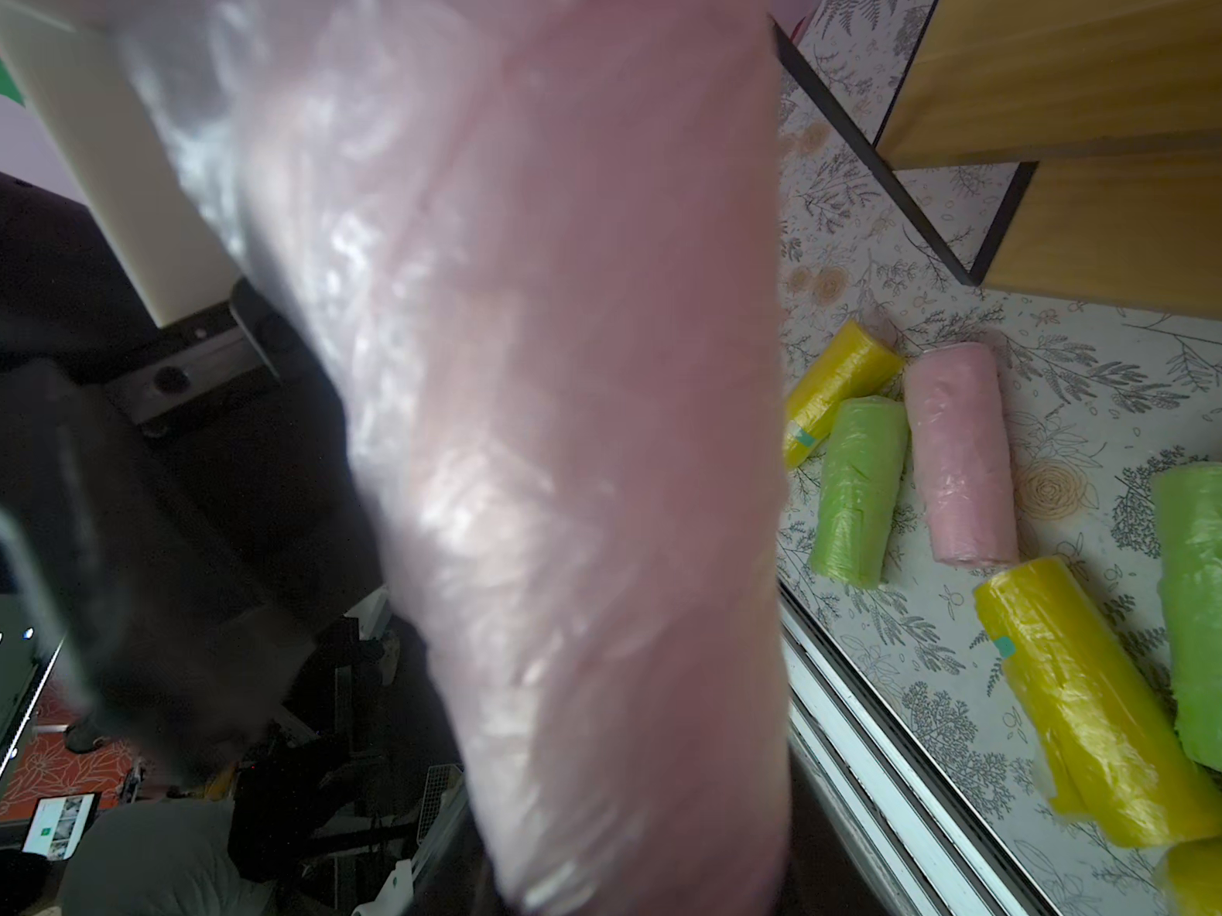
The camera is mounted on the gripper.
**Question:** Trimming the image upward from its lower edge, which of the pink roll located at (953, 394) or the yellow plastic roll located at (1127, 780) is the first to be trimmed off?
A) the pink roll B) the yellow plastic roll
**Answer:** B)

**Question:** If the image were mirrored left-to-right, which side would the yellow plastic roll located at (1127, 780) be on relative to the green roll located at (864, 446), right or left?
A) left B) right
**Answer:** A)

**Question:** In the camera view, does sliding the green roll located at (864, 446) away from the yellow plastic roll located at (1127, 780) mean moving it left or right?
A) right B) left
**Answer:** B)

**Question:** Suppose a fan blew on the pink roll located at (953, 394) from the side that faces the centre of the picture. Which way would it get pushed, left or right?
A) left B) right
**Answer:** B)

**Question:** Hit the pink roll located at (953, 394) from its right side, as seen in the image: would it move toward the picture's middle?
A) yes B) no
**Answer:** A)

